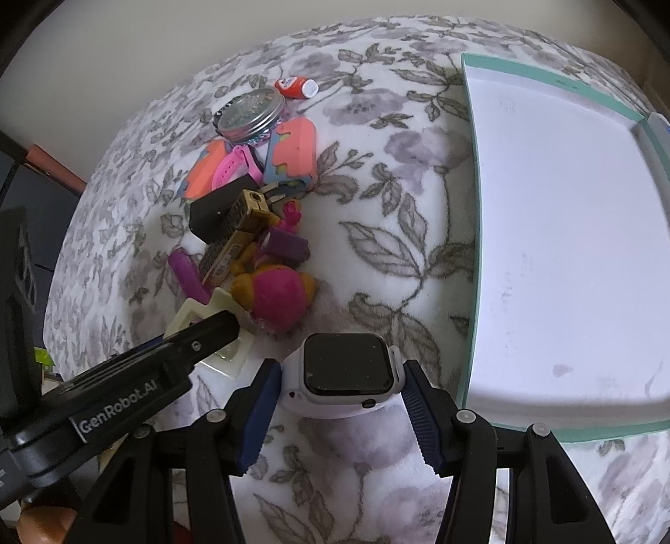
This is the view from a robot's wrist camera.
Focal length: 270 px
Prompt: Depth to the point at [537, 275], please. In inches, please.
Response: 4.9 in

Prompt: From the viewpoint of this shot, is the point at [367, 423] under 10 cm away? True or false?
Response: false

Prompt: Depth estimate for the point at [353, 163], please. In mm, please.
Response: 191 mm

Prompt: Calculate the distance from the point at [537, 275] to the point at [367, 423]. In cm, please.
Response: 13.0 cm

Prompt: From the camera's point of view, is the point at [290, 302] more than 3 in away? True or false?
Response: true

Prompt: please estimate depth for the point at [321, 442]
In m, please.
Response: 0.133 m

